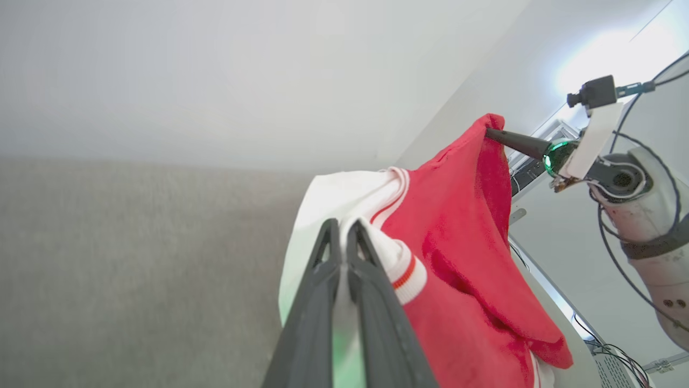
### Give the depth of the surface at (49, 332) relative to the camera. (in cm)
About 13.5 cm

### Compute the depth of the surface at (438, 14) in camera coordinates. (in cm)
About 40.8 cm

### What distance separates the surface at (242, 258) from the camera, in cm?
About 22.3 cm

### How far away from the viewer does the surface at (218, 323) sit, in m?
About 0.180 m

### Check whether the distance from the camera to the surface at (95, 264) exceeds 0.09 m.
Yes

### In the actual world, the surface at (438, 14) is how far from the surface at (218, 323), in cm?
About 48.6 cm

